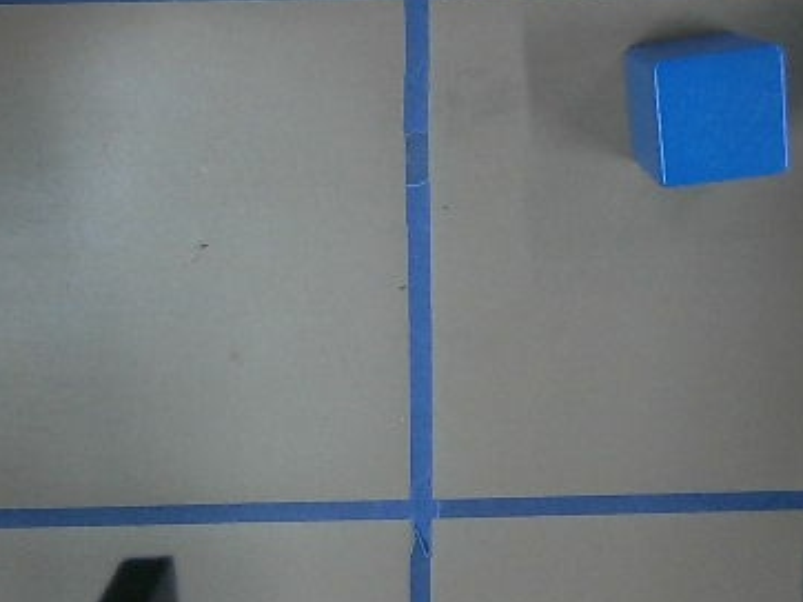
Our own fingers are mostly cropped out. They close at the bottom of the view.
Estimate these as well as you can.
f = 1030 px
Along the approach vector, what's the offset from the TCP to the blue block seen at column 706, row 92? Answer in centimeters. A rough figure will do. 23
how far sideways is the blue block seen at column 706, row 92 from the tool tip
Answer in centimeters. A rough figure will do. 10 right
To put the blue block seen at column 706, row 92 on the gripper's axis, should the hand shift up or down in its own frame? up
